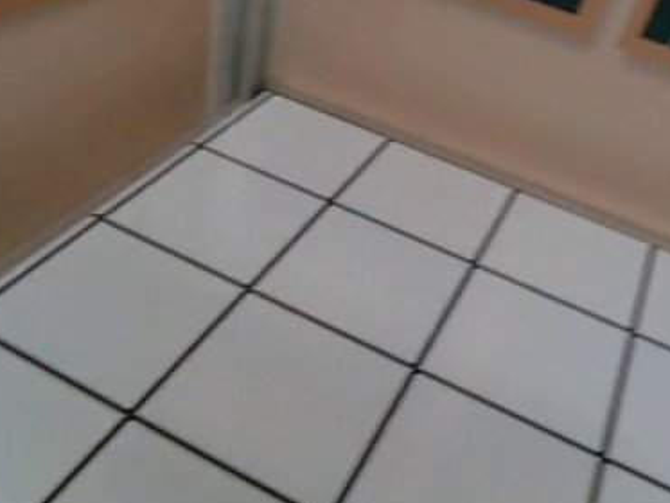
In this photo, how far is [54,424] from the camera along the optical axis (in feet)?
0.991

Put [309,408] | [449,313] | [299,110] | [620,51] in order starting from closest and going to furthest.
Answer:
[309,408] < [449,313] < [620,51] < [299,110]

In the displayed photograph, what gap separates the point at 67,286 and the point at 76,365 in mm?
54

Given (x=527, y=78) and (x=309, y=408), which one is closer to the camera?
(x=309, y=408)

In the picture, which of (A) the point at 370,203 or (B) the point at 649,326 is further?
(A) the point at 370,203

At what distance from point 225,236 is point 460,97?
218 millimetres

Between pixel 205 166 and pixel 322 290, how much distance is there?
0.434ft

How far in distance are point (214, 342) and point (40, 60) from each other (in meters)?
0.182

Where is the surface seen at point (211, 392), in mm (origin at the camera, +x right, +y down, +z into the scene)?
(-58, 66, 329)

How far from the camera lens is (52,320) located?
0.348 meters

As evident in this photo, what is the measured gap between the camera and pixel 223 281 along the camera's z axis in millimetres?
388

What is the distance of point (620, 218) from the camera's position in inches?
20.47

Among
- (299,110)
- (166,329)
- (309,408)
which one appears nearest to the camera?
(309,408)

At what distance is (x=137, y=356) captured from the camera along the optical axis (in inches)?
13.31

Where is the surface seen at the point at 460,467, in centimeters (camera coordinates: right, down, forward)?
(5.7, 9.9, 31.8)

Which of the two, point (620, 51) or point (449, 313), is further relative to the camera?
point (620, 51)

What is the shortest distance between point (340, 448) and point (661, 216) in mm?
320

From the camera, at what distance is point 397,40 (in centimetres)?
52.7

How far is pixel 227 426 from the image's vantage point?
31.6 centimetres

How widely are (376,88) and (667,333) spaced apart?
27.7 centimetres

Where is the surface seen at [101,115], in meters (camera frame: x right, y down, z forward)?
(-0.146, -0.084, 0.449)

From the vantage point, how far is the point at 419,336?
0.379 metres

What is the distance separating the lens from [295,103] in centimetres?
55.2
